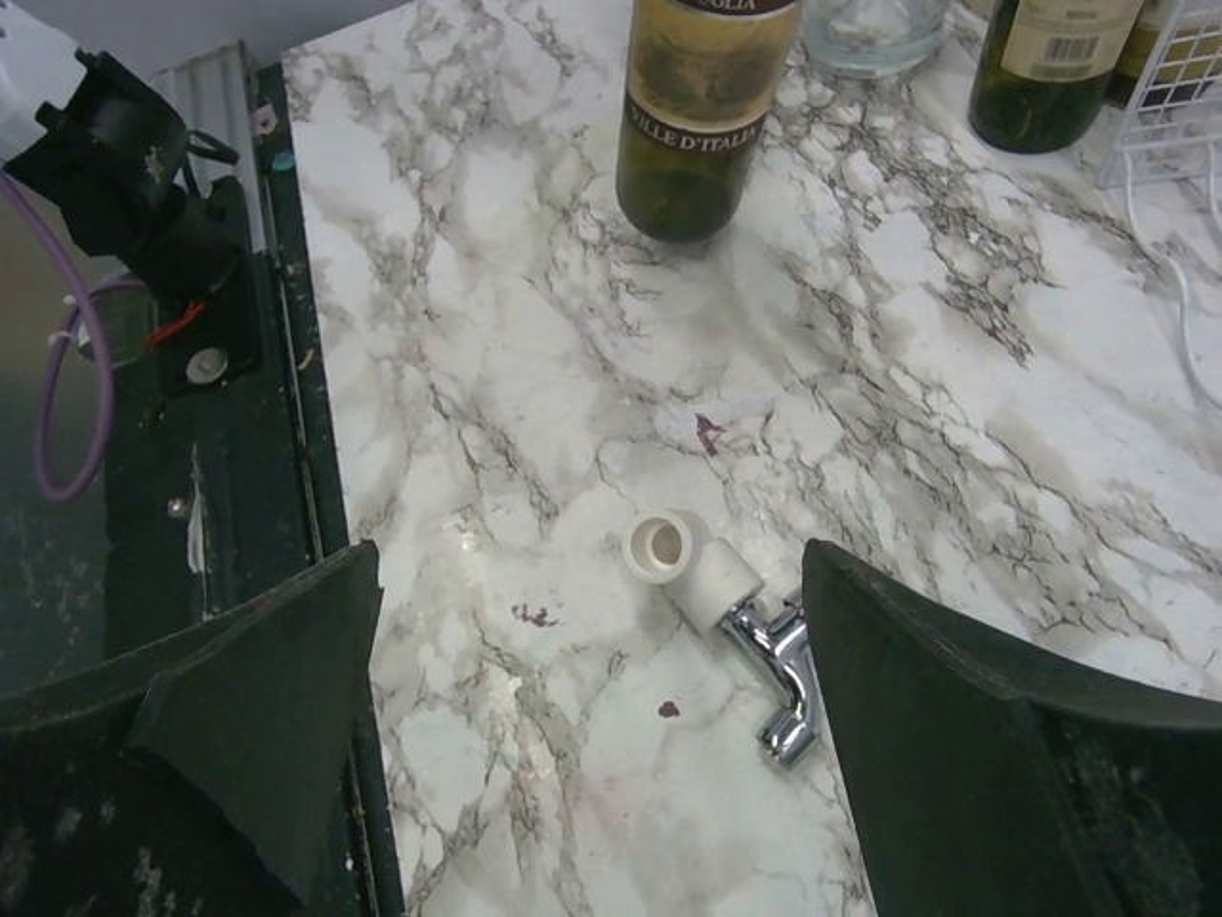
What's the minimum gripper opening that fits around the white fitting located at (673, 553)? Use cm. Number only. 3.2
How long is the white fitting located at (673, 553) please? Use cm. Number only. 5.7
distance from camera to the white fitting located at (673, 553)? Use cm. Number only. 33.6
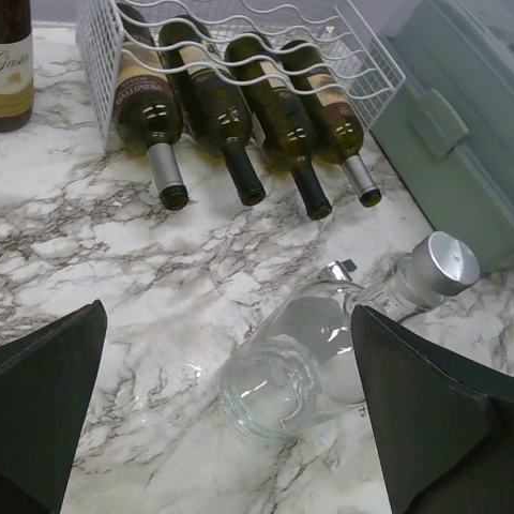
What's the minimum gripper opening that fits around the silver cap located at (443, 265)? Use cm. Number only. 3.4
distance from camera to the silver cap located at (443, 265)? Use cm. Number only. 20.5
